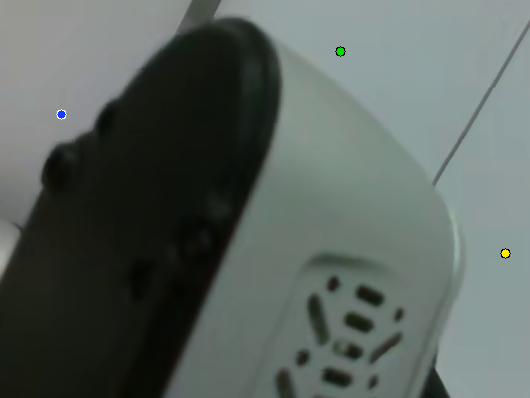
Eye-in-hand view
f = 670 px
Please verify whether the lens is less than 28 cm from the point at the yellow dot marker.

No.

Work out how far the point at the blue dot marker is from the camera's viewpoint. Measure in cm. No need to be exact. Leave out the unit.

71

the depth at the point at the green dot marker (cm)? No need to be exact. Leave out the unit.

64

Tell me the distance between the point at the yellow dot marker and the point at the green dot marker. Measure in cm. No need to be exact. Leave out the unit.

26

